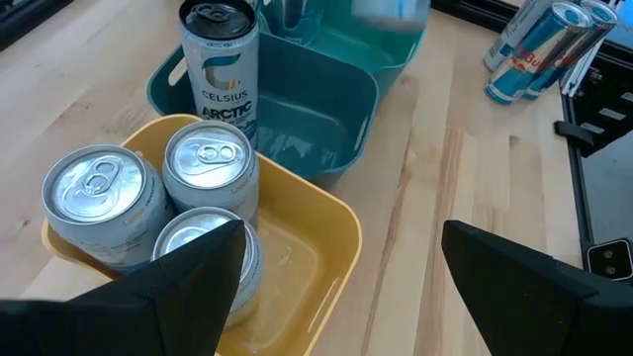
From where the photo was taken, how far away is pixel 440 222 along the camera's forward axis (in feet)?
1.185

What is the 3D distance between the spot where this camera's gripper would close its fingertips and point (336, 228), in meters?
0.167

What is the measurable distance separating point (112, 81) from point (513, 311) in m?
0.445

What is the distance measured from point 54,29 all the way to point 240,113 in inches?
12.44

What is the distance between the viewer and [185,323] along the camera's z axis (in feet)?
0.225

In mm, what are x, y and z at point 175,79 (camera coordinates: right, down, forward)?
(-158, -112, 350)

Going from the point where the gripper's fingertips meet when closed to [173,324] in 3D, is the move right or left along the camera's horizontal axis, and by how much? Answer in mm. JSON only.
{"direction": "left", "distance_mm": 40}

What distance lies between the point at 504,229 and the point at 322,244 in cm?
22.3

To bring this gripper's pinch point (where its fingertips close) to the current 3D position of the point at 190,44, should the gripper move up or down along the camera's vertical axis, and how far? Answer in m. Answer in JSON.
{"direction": "up", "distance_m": 0.117}

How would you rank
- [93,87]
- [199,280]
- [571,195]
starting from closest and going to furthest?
[199,280] → [93,87] → [571,195]

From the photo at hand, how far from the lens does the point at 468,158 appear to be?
1.365ft

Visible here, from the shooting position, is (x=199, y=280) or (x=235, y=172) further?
(x=235, y=172)

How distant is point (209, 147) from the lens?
0.706 ft

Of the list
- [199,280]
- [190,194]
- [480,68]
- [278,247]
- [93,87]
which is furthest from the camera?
[480,68]

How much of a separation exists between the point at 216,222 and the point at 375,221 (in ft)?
0.654

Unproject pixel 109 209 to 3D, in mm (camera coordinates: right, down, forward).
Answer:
(-122, 16, 184)

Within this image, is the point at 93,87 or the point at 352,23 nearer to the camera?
the point at 93,87

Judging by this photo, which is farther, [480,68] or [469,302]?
[480,68]

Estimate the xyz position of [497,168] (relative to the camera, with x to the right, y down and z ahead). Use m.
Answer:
(0.233, -0.016, 0.416)

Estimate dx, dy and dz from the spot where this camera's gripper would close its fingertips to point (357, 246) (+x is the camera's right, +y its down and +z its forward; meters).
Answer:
(0.019, 0.031, 0.134)

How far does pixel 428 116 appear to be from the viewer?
1.449 ft

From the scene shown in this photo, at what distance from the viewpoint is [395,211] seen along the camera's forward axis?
0.357 metres

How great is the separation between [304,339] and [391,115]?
0.304 meters

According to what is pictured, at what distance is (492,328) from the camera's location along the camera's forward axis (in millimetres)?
87

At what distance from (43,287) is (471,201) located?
43.3 centimetres

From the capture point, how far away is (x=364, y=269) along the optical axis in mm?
319

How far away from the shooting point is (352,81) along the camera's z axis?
14.05 inches
